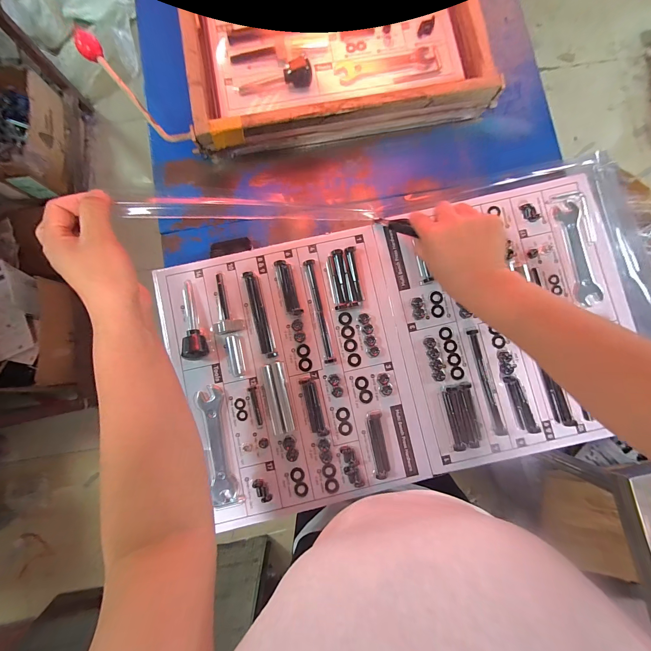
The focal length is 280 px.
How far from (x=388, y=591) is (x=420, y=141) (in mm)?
590

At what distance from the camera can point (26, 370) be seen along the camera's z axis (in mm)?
1157

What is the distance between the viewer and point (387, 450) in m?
0.413

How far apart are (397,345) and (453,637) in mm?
305

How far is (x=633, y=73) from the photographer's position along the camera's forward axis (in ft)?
5.536

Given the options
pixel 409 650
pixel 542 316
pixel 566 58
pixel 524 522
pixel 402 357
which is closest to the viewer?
pixel 409 650

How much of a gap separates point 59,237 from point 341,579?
0.384 m

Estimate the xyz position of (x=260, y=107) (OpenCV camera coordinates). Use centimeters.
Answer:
(-10.6, -35.7, 46.6)

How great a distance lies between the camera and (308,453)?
0.413 metres

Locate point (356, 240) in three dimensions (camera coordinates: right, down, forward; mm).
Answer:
(47, -130, 438)

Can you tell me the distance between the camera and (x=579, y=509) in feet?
3.135

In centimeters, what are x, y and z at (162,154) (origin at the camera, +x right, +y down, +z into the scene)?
(-27.6, -29.1, 48.3)

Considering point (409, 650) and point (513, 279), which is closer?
point (409, 650)

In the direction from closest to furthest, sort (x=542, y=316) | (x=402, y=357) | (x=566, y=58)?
(x=542, y=316) < (x=402, y=357) < (x=566, y=58)

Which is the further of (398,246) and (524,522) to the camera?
(524,522)

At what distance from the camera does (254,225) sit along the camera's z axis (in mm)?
468

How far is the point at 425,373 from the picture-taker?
424 millimetres

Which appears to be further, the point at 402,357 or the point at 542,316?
the point at 402,357

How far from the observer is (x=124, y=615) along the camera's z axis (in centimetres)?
21.1

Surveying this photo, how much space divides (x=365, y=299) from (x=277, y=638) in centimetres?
35.9

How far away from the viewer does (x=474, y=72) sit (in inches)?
18.04

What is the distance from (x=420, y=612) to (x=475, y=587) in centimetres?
3.9

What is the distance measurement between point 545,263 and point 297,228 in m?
0.389
